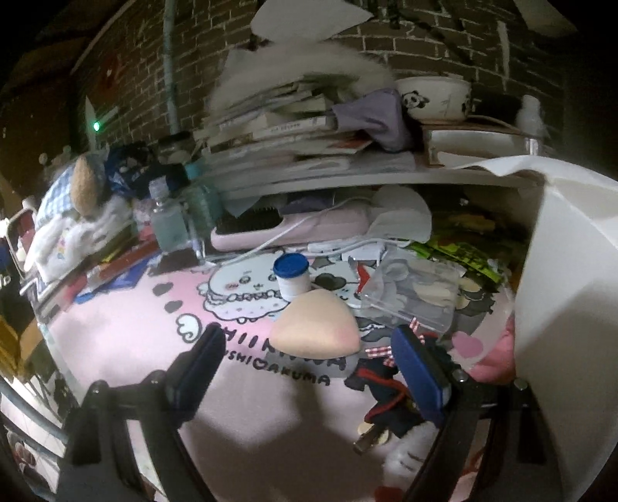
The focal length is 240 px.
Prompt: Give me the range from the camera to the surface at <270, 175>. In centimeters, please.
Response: ~27.9 cm

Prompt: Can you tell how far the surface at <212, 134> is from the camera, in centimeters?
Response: ~36.1 cm

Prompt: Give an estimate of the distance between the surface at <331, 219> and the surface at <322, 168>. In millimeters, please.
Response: ~61 mm

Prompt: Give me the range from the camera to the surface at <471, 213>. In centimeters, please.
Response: ~26.5 cm

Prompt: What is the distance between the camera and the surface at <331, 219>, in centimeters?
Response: ~27.6 cm

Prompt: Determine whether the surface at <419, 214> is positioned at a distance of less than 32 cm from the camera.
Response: Yes

